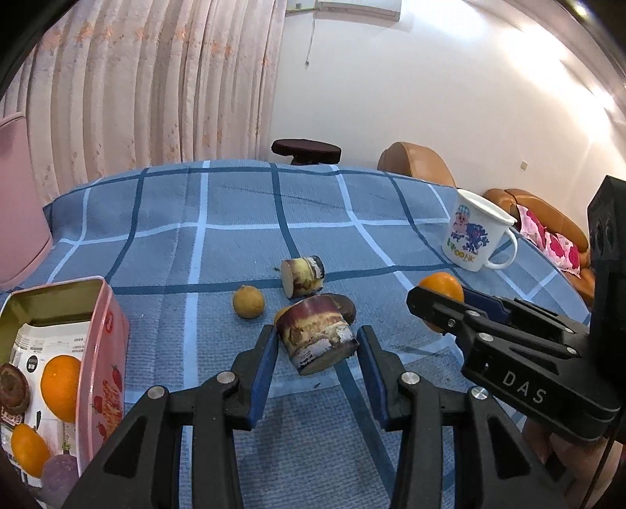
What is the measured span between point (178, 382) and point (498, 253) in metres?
0.452

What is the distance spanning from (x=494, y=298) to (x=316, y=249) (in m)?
0.192

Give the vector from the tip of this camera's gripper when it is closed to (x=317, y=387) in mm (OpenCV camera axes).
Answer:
(1, 43, 16)

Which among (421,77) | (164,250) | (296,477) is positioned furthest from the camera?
(421,77)

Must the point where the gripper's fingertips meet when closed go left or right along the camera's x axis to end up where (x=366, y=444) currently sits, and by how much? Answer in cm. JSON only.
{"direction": "right", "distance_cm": 3.2}

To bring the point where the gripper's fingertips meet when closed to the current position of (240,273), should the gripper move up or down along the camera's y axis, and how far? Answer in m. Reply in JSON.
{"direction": "up", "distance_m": 0.031}

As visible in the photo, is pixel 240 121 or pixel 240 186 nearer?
pixel 240 186

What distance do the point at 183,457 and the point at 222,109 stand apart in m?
1.919

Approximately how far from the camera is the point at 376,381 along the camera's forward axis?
7.9cm

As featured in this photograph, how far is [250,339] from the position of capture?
16.8cm

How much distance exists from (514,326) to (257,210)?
1.011ft

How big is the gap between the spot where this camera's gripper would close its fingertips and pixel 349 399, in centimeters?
5.7

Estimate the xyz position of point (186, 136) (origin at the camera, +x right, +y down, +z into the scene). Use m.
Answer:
(-0.752, -0.782, 1.102)

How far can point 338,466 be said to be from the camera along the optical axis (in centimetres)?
10.4

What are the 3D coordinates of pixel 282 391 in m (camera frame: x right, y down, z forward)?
(-0.021, 0.078, 0.140)

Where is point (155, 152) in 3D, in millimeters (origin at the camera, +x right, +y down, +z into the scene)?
(-867, -635, 974)

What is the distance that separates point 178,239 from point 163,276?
0.059 metres

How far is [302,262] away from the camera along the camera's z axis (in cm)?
20.1

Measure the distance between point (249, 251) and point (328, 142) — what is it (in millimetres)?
2391

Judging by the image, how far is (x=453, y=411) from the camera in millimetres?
61

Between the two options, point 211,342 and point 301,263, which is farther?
point 301,263

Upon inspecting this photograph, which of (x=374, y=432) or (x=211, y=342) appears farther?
(x=211, y=342)

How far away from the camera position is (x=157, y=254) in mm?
224

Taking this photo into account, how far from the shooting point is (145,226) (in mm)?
253

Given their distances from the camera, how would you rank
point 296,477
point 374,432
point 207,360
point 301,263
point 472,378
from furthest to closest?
point 301,263
point 207,360
point 374,432
point 296,477
point 472,378

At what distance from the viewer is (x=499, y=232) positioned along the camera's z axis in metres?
0.251

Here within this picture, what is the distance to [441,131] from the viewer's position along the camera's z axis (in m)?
1.917
